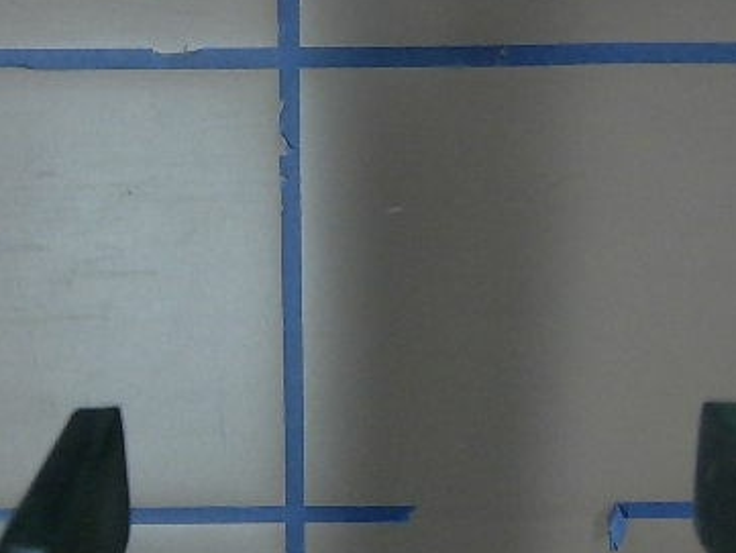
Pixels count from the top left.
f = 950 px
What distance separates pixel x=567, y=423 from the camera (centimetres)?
I'd estimate 50.3 centimetres.

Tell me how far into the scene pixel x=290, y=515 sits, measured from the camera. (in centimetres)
Maybe 51.5 centimetres.

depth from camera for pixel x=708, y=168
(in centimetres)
It's about 46.2 centimetres away.

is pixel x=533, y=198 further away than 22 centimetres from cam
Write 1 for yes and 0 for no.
1

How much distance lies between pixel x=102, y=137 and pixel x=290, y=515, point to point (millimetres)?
Roughly 220 millimetres.

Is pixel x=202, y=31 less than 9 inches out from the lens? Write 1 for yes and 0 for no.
0

